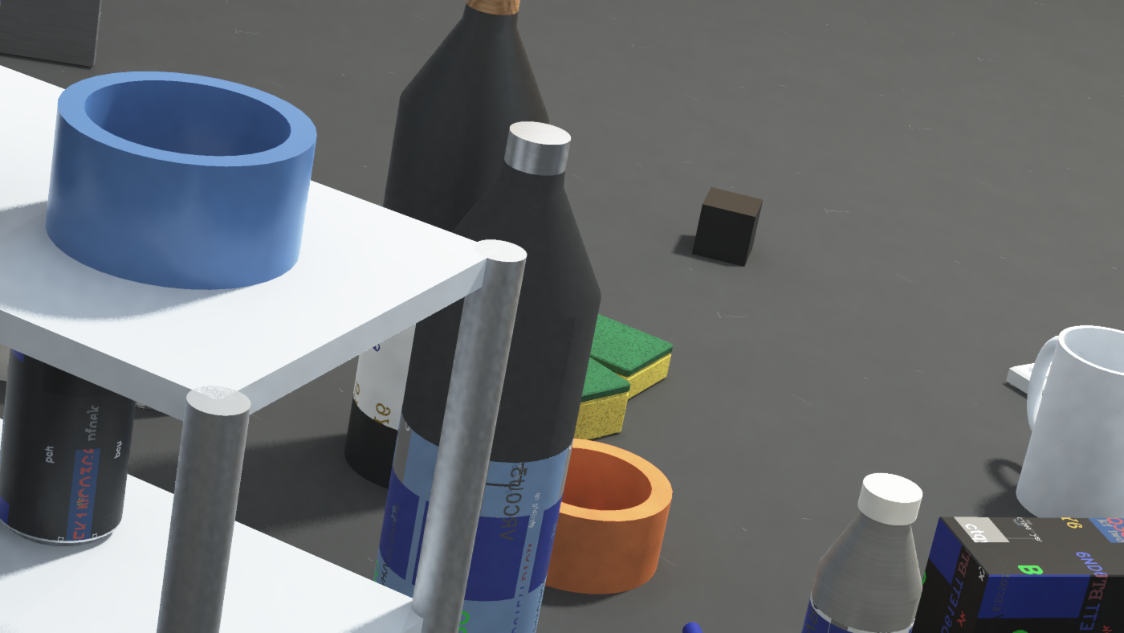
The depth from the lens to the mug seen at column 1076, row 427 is 1.6 m.
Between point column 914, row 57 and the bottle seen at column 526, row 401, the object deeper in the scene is point column 914, row 57.
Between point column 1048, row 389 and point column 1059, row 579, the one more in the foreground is point column 1059, row 579.
